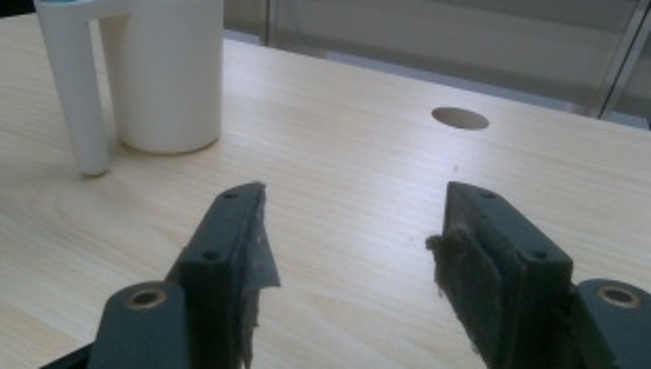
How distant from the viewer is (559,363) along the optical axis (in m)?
0.07

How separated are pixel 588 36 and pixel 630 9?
0.12 metres

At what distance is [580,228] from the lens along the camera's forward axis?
0.27 meters

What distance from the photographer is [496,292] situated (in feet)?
0.25

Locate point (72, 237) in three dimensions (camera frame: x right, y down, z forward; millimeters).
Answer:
(-122, 25, 217)

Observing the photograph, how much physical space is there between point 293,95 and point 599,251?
263mm

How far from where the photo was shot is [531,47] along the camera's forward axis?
57.92 inches

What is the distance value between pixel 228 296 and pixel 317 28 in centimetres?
171.4

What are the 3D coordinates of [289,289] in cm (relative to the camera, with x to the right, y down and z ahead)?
(-1.6, 4.7, 20.4)

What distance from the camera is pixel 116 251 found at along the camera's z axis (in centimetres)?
21.2

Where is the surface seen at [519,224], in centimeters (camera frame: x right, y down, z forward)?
(3.4, 0.7, 8.1)

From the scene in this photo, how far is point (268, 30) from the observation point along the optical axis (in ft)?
5.60

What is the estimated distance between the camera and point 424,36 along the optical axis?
5.145ft

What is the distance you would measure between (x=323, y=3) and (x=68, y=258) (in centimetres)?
157.0

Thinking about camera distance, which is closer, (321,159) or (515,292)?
(515,292)

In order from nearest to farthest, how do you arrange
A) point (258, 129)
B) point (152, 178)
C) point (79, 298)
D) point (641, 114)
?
point (79, 298) < point (152, 178) < point (258, 129) < point (641, 114)

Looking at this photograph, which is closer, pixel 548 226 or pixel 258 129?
pixel 548 226

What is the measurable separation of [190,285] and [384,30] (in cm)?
164.6

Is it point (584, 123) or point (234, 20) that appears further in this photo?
point (234, 20)

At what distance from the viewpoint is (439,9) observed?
59.29 inches

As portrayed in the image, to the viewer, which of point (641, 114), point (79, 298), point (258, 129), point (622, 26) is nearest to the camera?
point (79, 298)

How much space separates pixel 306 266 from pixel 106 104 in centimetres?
23.4

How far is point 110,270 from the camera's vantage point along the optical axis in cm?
20.1
